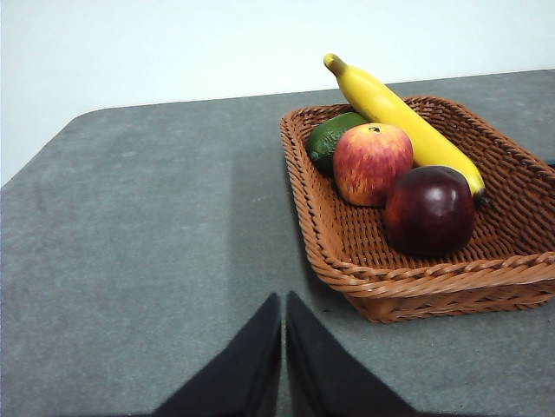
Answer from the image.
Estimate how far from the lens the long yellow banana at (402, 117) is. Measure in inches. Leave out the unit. 15
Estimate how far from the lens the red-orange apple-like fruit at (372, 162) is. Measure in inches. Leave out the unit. 13
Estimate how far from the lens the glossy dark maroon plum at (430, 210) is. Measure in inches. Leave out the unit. 10
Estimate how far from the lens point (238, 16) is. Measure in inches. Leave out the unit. 25
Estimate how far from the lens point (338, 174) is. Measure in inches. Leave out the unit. 14
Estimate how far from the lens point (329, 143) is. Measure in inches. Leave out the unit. 15
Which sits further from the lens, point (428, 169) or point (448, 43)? point (448, 43)
